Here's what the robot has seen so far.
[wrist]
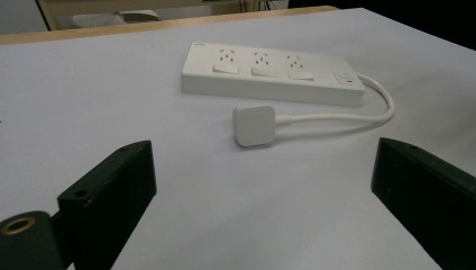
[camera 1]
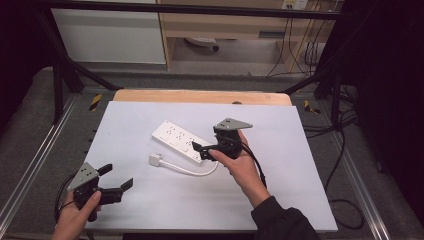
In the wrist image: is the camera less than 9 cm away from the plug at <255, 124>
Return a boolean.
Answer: false
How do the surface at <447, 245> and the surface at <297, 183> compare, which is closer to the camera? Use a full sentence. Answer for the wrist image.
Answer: Between the surface at <447, 245> and the surface at <297, 183>, the one closer to the camera is the surface at <447, 245>.
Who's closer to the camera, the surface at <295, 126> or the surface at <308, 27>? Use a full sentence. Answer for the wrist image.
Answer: Out of the surface at <295, 126> and the surface at <308, 27>, closest to the camera is the surface at <295, 126>.
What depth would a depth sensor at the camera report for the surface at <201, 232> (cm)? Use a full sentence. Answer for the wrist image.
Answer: From the lens, the surface at <201, 232> is about 16.6 cm away.
